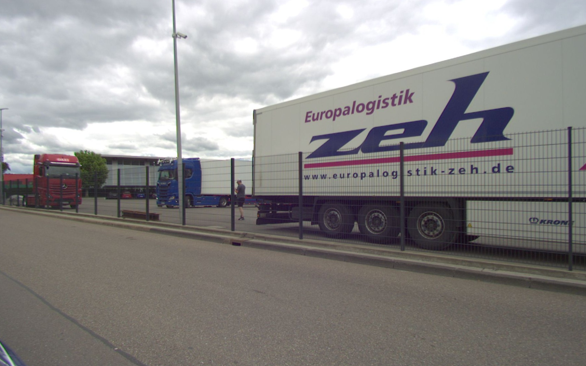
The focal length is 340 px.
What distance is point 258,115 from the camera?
11.4m

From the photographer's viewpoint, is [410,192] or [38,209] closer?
[410,192]

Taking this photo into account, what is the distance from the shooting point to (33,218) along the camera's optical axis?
721 inches

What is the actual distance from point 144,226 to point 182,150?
311 cm

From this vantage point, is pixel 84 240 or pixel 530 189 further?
pixel 84 240

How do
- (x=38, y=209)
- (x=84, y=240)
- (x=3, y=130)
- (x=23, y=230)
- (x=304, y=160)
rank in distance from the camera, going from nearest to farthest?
(x=304, y=160), (x=84, y=240), (x=23, y=230), (x=38, y=209), (x=3, y=130)

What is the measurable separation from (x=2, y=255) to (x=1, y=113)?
33.5 metres

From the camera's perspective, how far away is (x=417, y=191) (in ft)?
25.5

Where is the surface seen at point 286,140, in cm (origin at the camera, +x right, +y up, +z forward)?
(-20, 127, 1044)

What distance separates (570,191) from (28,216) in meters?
25.5

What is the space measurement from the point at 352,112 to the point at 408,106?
148 cm

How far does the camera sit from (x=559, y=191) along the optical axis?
6.10m

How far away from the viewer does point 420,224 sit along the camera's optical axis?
9.57 m

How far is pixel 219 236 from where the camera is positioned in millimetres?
9642

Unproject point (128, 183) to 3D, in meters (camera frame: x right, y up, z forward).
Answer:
(-6.81, -0.02, 13.85)

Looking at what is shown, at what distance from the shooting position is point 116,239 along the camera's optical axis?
10.1m

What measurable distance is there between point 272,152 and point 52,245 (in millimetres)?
6774

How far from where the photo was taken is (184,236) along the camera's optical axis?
10.4 metres

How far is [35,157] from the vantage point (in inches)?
946

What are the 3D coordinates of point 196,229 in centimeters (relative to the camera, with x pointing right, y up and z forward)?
(-305, -145, 1068)

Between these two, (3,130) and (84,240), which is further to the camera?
(3,130)

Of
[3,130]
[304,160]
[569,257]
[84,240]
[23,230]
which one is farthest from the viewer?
[3,130]

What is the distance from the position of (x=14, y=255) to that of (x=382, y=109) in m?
9.26
